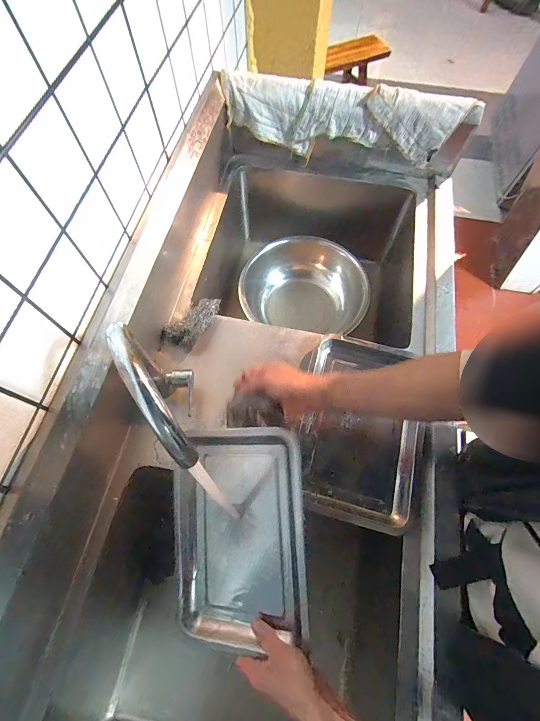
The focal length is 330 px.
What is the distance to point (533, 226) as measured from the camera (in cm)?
131.9

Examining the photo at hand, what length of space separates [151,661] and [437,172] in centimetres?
128.1

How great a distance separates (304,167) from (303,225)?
7.70 inches

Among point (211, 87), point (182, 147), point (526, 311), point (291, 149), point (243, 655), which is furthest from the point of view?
point (526, 311)

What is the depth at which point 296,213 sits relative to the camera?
3.236 ft

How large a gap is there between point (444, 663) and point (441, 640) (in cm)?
2.5

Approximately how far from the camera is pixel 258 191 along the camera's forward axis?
36.30 inches

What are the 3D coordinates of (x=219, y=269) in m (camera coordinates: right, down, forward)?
(-0.157, -0.287, 1.045)

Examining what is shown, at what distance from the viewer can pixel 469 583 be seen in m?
0.433

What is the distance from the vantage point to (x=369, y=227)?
97.8cm

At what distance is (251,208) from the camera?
0.980 metres

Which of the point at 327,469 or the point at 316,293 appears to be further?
the point at 316,293

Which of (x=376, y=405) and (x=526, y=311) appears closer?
(x=376, y=405)

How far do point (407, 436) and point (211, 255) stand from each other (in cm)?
75.7

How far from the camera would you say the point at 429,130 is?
0.722m

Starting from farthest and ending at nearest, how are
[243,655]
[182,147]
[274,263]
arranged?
1. [274,263]
2. [182,147]
3. [243,655]

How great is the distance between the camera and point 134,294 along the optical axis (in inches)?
20.47

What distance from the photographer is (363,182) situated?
83.9 cm

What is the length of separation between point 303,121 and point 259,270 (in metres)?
0.360

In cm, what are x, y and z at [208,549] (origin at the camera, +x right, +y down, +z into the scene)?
(-9.5, 29.2, 51.5)

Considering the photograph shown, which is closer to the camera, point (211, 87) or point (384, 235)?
point (211, 87)

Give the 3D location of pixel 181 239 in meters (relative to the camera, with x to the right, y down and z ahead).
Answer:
(-0.259, -0.353, 0.973)

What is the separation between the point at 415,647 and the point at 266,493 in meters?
0.293
